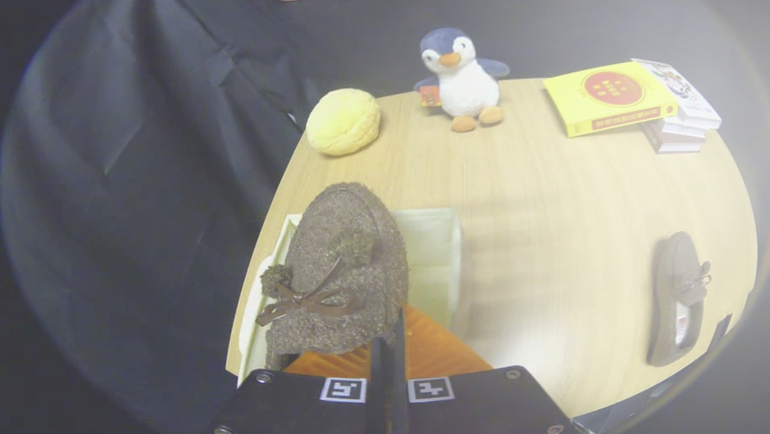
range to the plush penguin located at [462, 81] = 42 centimeters
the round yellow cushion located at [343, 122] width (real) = 15 centimeters
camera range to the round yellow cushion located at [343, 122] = 49 centimeters
